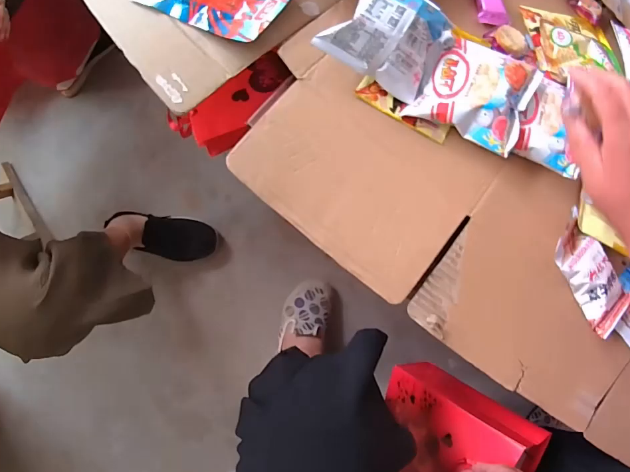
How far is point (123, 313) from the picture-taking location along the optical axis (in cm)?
50.7

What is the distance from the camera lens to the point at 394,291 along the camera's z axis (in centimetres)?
38.4

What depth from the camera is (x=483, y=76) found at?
0.36 metres

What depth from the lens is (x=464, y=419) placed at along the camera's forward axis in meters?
0.48

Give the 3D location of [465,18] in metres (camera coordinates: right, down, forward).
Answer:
(0.174, -0.264, 0.420)

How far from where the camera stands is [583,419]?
0.37 m

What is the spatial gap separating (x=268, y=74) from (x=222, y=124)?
11.2cm

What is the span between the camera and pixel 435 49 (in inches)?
15.23

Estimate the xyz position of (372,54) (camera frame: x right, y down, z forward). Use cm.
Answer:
(5.0, -17.2, 35.9)

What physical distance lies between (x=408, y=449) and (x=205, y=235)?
0.58m

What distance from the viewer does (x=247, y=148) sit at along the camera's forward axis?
1.292 ft

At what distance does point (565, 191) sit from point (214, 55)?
0.41 meters

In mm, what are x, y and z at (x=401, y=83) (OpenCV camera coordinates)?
(83, -151, 379)

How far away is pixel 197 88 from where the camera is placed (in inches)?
15.64

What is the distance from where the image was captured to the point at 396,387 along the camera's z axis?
59.7 cm
